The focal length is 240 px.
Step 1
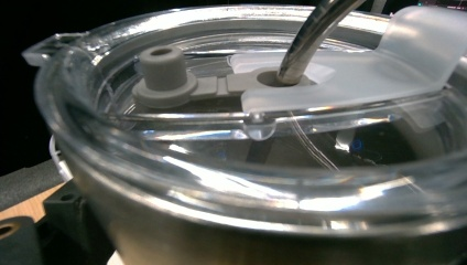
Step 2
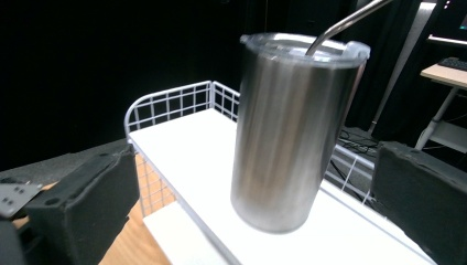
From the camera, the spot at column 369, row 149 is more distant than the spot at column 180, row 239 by 1.43 metres.
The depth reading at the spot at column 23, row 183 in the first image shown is 1.29 metres.
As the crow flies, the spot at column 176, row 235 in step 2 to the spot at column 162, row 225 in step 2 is 0.03 metres.
